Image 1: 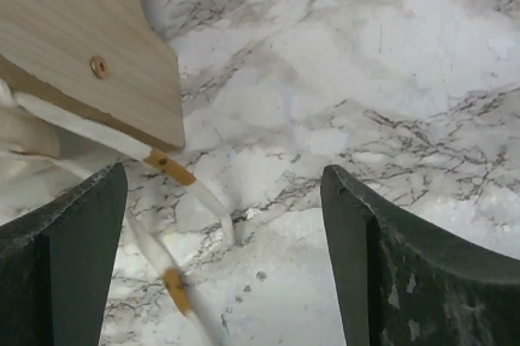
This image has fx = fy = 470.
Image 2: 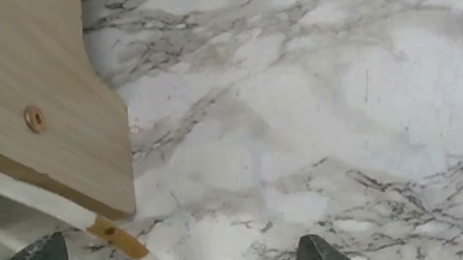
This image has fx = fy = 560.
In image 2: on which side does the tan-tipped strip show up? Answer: left
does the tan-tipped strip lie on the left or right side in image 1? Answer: left
